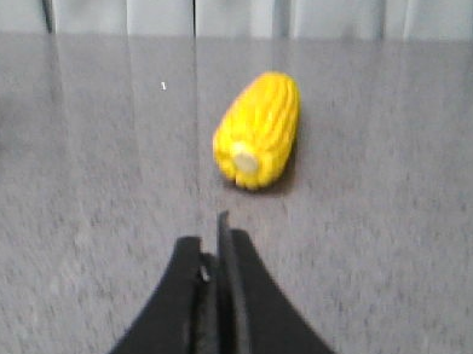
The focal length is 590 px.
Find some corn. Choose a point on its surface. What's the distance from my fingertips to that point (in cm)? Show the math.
Where the fingertips would meet: pixel (218, 279), depth ≈ 11.7 cm
Corn: pixel (253, 137), depth ≈ 38.7 cm
Ahead = object depth - fingertip depth = 38.7 - 11.7 = 27.0 cm
Right of the fingertips ≈ 3.0 cm
Down from the fingertips ≈ -1.8 cm
Distance = √(ahead² + right² + down²) = √(27.0² + 3.0² + (-1.8)²) = 27.2 cm
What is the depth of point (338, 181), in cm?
41.5
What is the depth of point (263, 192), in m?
0.40
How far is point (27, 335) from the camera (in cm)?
27.9
